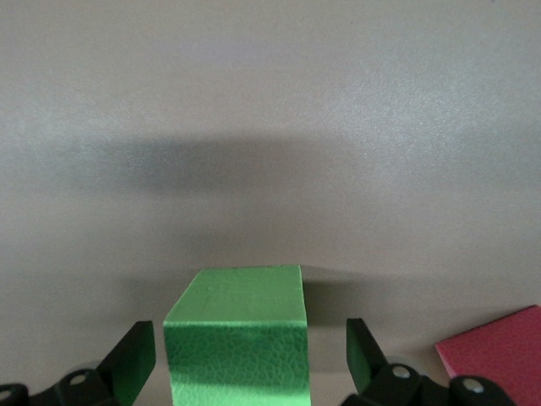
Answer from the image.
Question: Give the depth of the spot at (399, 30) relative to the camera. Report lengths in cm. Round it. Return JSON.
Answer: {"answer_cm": 16}

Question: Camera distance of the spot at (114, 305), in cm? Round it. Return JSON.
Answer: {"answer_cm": 20}

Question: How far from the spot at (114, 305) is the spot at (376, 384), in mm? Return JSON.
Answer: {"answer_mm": 167}

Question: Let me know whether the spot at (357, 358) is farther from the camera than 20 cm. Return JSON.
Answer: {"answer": false}

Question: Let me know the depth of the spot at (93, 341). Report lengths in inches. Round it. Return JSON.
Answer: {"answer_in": 8}

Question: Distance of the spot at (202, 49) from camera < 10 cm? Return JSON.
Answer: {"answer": false}

